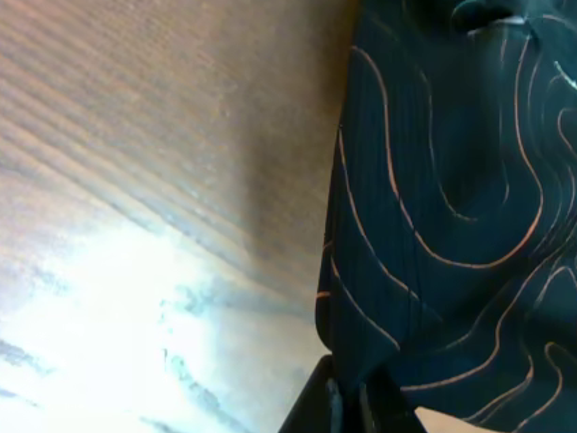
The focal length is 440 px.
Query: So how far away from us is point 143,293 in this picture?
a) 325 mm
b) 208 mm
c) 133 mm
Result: b)
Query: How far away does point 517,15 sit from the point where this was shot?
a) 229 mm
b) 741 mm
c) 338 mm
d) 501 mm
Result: a)
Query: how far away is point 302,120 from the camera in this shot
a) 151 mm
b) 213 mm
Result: b)
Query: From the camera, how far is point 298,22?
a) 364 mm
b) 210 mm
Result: b)
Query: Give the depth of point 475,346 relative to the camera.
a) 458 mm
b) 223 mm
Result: b)
